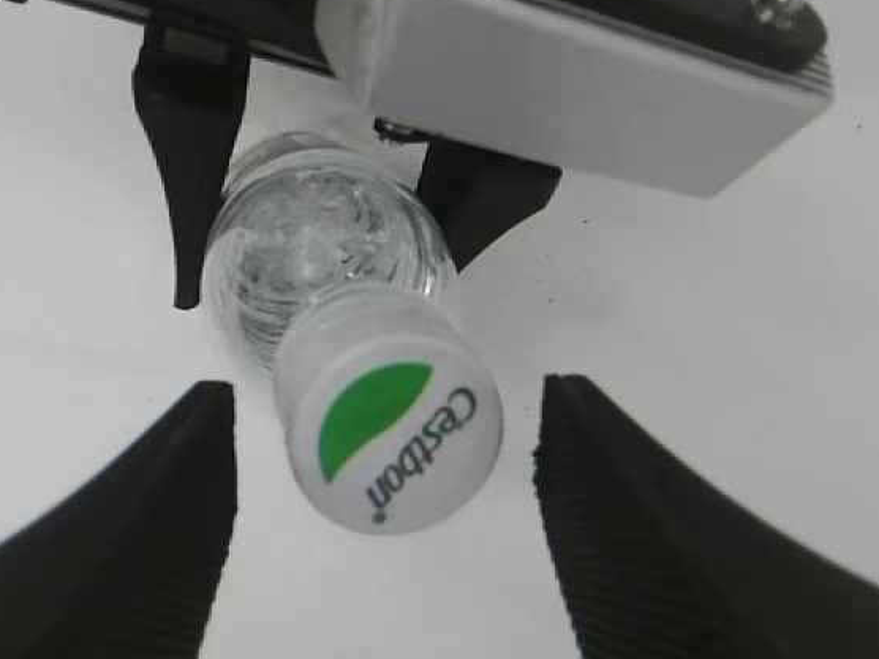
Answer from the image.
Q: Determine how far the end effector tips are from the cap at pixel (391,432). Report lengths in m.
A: 0.005m.
